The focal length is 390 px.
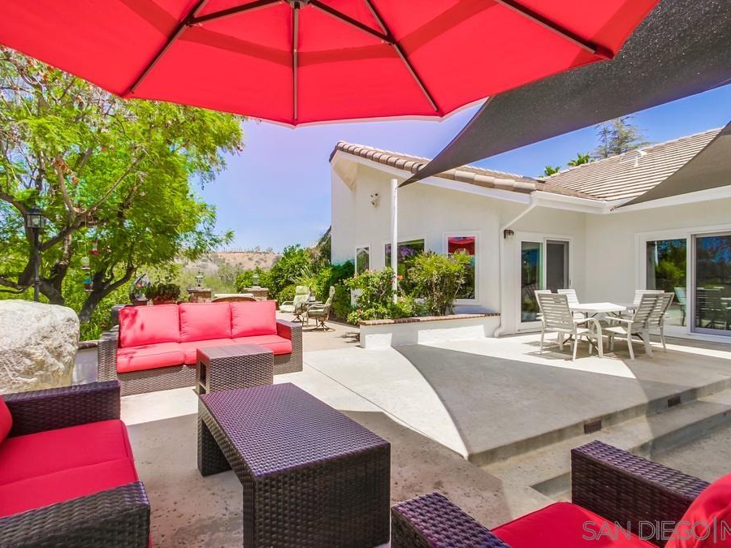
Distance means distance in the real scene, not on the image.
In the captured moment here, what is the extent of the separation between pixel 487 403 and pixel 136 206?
7.85 meters

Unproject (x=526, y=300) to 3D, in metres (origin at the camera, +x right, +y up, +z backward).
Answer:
(3.67, -0.61, -8.89)

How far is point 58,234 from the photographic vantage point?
821 cm

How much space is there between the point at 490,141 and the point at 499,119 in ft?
1.26

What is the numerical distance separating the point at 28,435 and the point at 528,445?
3.46m

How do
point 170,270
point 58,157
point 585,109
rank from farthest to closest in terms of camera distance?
point 170,270 > point 58,157 > point 585,109

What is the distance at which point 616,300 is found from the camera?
9.11 m

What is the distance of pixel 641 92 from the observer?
2.73 metres

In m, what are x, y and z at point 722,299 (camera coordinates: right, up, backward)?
(7.03, -0.50, -7.64)

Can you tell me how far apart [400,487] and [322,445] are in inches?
35.6

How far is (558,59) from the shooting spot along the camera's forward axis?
2.25 meters

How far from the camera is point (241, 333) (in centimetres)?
550

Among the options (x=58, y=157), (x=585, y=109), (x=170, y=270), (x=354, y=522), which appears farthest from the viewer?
(x=170, y=270)

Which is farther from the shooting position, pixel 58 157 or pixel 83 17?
pixel 58 157

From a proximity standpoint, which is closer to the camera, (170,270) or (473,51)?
(473,51)

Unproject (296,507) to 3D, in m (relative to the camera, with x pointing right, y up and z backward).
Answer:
(-0.31, -1.04, -1.76)

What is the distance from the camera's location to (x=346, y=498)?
1874mm

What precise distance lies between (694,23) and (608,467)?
7.85ft

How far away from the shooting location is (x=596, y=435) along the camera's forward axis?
362 cm

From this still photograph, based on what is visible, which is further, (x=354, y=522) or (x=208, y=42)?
(x=208, y=42)

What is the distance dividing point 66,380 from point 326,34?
13.1 feet

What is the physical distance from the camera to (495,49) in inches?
90.3

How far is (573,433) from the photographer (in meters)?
3.56
